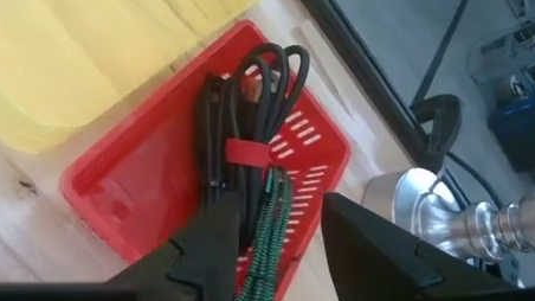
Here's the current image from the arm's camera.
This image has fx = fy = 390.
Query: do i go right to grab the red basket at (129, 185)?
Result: No
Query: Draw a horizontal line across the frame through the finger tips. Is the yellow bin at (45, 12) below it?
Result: No
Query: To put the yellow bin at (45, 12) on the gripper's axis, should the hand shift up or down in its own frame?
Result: Up
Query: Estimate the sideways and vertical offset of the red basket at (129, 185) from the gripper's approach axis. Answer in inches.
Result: 3.0 inches left, 1.8 inches down
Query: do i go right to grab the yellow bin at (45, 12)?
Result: No
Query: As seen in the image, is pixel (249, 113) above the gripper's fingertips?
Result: Yes
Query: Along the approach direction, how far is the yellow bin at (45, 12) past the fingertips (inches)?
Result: 5.4 inches
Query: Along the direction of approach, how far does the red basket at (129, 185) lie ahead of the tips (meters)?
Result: 0.097 meters
